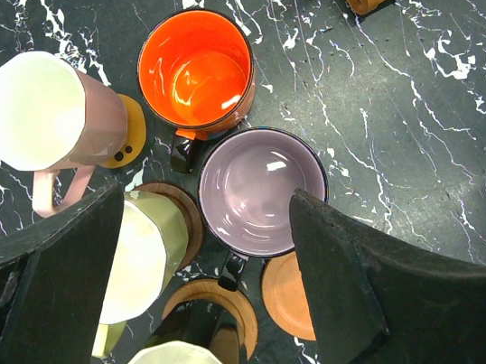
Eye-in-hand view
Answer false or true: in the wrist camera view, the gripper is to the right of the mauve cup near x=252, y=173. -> false
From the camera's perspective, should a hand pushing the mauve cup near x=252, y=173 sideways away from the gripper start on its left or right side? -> left
